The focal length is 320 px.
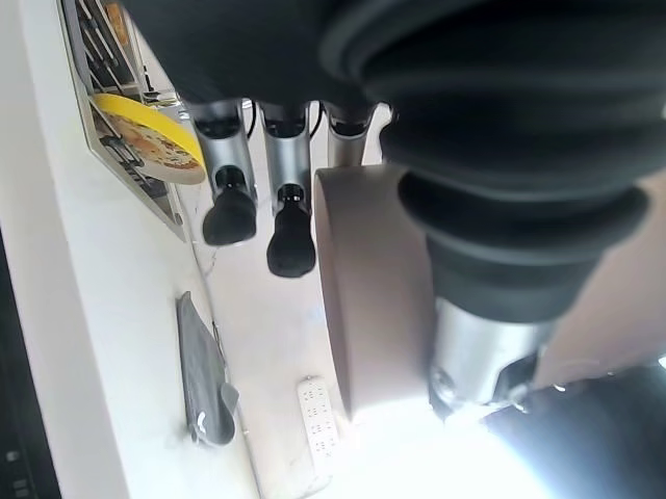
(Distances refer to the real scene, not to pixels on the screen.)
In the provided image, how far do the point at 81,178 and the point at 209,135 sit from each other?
25.2cm

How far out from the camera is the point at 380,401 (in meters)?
0.103

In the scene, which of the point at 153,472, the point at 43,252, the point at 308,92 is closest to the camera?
the point at 308,92

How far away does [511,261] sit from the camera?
0.206ft

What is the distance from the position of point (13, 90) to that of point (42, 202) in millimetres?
88

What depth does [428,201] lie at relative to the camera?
0.222ft

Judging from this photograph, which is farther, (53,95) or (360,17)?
(53,95)

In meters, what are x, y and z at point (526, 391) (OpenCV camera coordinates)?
(0.050, 0.033, 0.086)

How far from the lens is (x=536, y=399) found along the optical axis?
0.453ft

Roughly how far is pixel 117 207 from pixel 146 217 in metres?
0.114

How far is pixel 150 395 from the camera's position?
30.3 cm

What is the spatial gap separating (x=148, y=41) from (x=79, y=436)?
0.813 feet

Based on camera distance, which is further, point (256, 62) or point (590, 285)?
point (590, 285)

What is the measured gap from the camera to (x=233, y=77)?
0.249 ft

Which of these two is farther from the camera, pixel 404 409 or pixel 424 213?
pixel 404 409

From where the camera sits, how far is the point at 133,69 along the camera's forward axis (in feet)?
2.262

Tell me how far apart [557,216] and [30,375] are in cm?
29.2

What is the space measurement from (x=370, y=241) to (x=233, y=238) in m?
0.053

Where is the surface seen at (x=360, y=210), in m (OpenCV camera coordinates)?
(0.007, -0.018, 0.097)

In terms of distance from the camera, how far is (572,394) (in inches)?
5.32

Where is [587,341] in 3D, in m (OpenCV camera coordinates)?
(0.080, 0.024, 0.103)

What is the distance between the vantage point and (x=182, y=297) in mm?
506

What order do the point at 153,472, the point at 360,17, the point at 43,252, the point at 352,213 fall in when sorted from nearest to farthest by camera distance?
the point at 360,17, the point at 352,213, the point at 43,252, the point at 153,472
